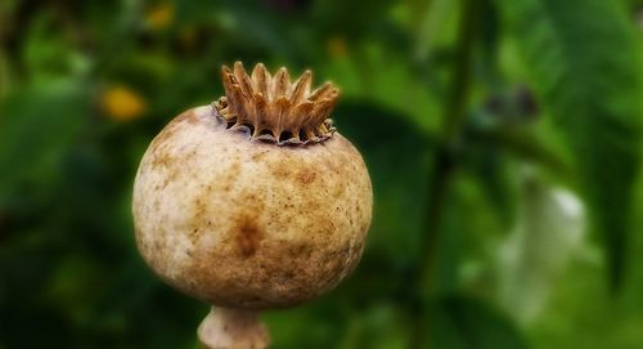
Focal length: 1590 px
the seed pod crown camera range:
26.1 cm
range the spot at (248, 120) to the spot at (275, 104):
0.5 cm
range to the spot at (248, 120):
26.2 cm
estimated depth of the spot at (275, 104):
26.1 cm
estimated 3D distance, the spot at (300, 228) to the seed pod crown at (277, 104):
2.1 cm
